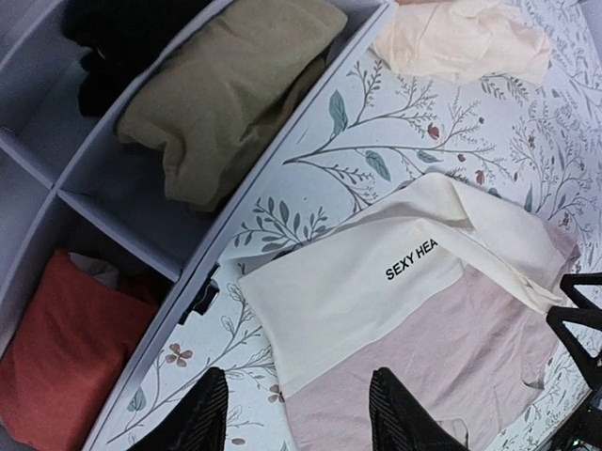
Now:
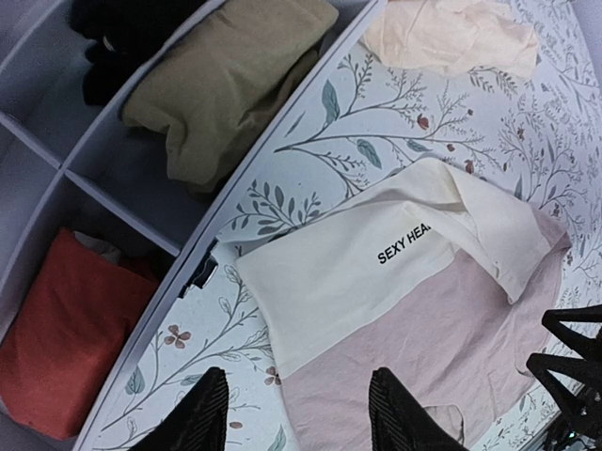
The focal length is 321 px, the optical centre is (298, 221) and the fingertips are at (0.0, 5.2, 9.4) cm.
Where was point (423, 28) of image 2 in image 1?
[435, 34]
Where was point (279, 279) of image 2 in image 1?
[284, 297]
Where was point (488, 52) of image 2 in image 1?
[501, 58]
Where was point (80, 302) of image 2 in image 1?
[77, 326]
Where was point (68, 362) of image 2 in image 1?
[66, 385]
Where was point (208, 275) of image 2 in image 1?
[208, 303]
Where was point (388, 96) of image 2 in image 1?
[397, 104]
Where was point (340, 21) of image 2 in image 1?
[349, 26]
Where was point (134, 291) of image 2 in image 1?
[133, 316]
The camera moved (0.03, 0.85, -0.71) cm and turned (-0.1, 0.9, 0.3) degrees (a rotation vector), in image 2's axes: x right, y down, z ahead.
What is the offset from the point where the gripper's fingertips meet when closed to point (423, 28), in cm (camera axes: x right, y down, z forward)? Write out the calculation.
Same point in image 1: (435, 34)
Lens distortion: too large to triangulate
Estimated depth ≈ 16.8 cm
Right of the camera ≈ 8.0 cm
Down from the camera ≈ -12.2 cm
Offset = (right, down, depth) - fingertips = (8.0, -12.2, 16.8) - (0.0, 5.2, 9.4) = (8.0, -17.4, 7.4) cm
Would closing now pinch that exact spot? no
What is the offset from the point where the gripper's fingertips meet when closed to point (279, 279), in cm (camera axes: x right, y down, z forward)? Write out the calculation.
Same point in image 1: (284, 297)
Lens distortion: small
Corrected for the turn = (284, 297) rotated by (0.1, -0.9, -0.3) degrees = (279, 297)
Disparity in y = 297 - 279 = 18 px
Pixels from centre = 297 - 221 = 76 px
Depth = (focal length * move down - pixels from centre * move ahead) / disparity = (321 * 0.85 - 76 * (-0.71)) / 18 = (272.85 - (-53.96)) / 18 = 326.81 / 18 = 18.2 cm
Right of the camera = (x - centre x) * depth / focal length = (279 - 298) * 18.2 / 321 = -1.1 cm
Down from the camera = (y - centre y) * depth / focal length = (279 - 221) * 18.2 / 321 = 3.3 cm
Offset = (right, down, depth) - fingertips = (-1.1, 3.3, 18.2) - (0.0, 5.2, 9.4) = (-1.1, -1.9, 8.8) cm
Would closing now pinch that exact spot? no
